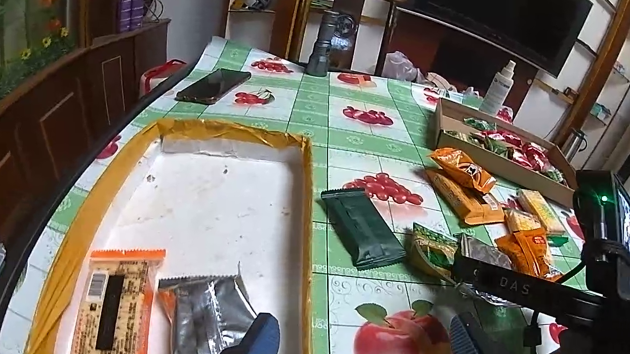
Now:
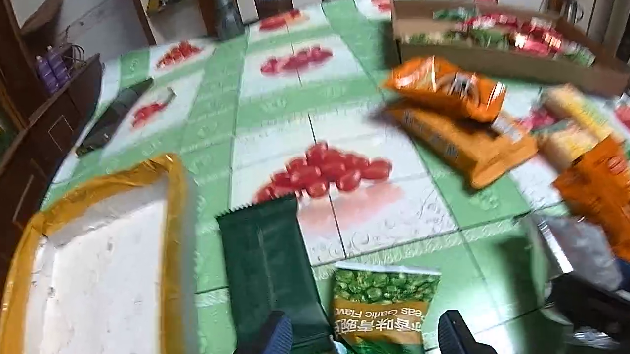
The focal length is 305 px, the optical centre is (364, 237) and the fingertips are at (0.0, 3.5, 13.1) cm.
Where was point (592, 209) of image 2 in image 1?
[514, 254]
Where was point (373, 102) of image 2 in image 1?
[417, 163]
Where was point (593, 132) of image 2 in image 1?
[541, 222]
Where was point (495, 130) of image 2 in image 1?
[484, 200]
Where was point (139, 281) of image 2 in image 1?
[255, 201]
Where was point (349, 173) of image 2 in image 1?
[400, 195]
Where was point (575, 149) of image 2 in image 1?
[523, 226]
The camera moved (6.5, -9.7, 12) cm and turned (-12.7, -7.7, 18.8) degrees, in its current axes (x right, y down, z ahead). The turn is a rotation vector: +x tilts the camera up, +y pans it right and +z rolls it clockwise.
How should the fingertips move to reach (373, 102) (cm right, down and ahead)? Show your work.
Same point in image 1: (417, 163)
Lens distortion: small
Without the rotation = (417, 163) rotated by (12.7, 7.7, -18.8) degrees = (425, 61)
Parallax in x = 425 - 373 = 52 px
Pixels from centre = 425 - 364 = 61 px
Depth = (focal length × move right - pixels from centre × move ahead) / parallax = (305 × 6.5 - 61 × 12) / 52 = (1982.5 - 732) / 52 = 1250.5 / 52 = 24.0 cm
Right of the camera ≈ 0.7 cm
Down from the camera ≈ -11.5 cm
From the fingertips = (right, down, depth) - fingertips = (0.7, -11.5, 24.0) - (0.0, 3.5, 13.1) = (0.7, -15.0, 10.9) cm
Between the fingers? no
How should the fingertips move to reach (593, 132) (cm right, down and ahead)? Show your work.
Same point in image 1: (541, 222)
Lens distortion: too large to triangulate
Depth by eye ≈ 19.6 cm
Right of the camera ≈ 19.7 cm
Down from the camera ≈ -9.1 cm
From the fingertips = (right, down, depth) - fingertips = (19.7, -9.1, 19.6) - (0.0, 3.5, 13.1) = (19.7, -12.6, 6.5) cm
Between the fingers? no
